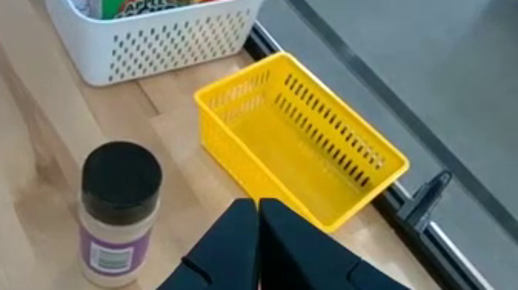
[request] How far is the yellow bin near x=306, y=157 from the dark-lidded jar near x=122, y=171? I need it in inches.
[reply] 8.6 in
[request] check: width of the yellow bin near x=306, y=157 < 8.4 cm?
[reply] No
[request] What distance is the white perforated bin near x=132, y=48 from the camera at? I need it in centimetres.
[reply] 42.5 cm
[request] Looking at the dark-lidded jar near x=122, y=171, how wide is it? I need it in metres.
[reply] 0.043 m
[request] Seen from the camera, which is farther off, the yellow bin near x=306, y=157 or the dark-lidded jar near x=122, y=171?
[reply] The yellow bin
